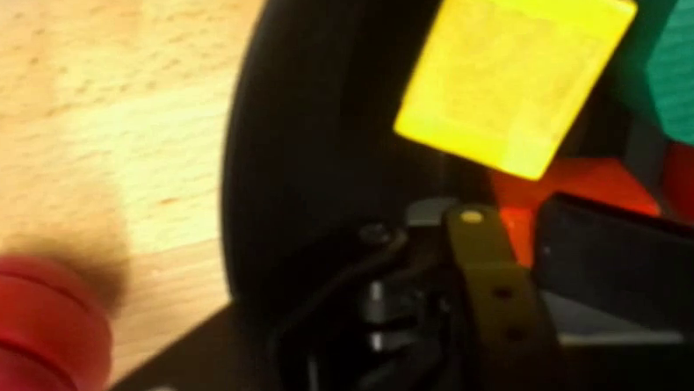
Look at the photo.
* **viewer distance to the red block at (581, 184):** 14.8 cm.
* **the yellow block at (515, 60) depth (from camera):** 12.1 cm.
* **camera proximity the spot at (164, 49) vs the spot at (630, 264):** The spot at (630, 264).
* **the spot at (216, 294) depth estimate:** 18.7 cm.
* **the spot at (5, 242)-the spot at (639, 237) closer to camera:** The spot at (639, 237).
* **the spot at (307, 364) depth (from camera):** 10.4 cm.
